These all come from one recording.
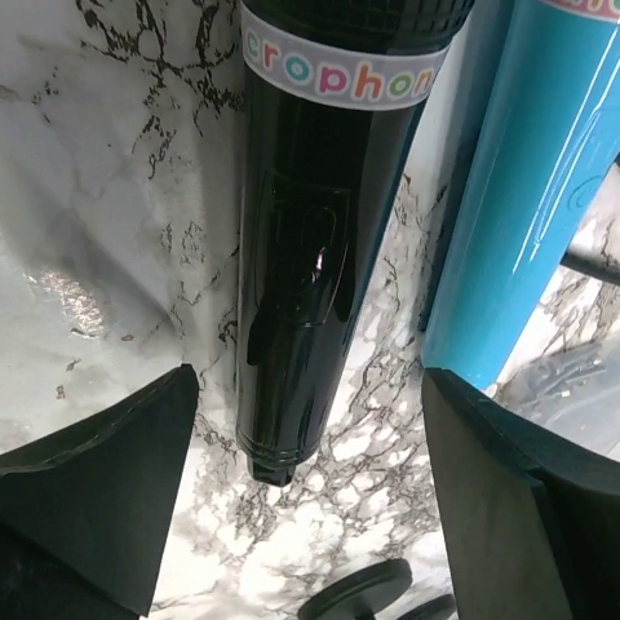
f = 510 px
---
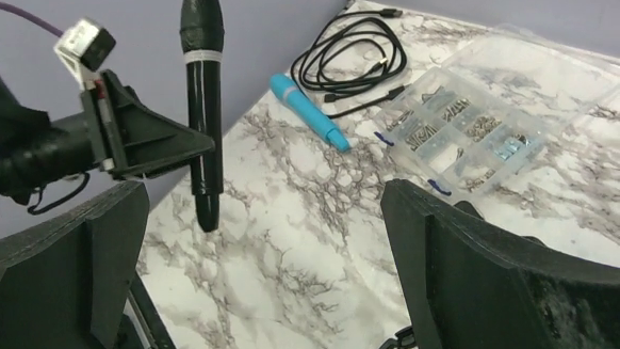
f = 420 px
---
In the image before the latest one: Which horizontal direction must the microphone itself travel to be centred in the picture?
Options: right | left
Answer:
left
